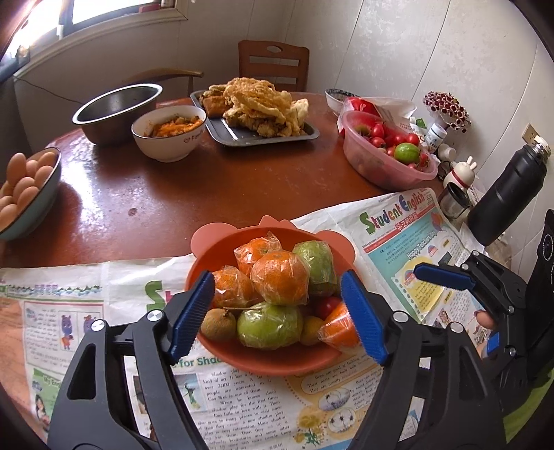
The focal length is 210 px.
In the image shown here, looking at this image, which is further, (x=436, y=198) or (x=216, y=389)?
(x=436, y=198)

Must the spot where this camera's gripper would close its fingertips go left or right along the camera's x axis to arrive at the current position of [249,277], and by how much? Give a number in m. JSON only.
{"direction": "left", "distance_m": 0.022}

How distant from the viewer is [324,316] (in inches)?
6.25

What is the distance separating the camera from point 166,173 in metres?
0.265

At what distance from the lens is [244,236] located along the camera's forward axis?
198 mm

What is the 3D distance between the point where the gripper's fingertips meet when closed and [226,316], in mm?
49

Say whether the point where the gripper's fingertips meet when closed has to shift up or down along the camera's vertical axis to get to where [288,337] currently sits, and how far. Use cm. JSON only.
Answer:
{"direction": "down", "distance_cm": 4.8}

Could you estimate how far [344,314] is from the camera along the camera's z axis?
135 millimetres

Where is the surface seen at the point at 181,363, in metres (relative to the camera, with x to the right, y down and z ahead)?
(-0.077, 0.115, 0.132)

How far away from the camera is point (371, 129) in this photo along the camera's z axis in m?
0.389

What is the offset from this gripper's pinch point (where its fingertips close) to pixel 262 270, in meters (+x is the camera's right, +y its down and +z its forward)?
(-0.009, -0.002, 0.013)

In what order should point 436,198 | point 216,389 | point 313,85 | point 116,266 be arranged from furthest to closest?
point 313,85 → point 436,198 → point 116,266 → point 216,389

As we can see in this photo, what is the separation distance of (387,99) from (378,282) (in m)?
0.387

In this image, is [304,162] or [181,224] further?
[304,162]

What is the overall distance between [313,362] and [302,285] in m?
0.067

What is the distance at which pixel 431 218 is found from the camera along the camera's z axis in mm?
320

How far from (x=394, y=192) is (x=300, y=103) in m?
0.254

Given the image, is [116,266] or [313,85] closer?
[116,266]

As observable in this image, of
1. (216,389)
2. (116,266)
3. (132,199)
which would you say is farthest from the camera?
(132,199)

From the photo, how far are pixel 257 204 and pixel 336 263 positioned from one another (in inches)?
4.63

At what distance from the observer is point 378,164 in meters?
0.300

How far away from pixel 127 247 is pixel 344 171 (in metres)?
0.339

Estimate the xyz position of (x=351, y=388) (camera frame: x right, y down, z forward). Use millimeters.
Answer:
(68, 152, 141)

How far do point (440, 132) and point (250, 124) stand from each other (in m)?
0.499

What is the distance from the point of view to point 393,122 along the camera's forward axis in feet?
1.302

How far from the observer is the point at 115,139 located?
0.889ft

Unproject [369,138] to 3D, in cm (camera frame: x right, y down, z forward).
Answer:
(18.3, -16.5, 37.1)
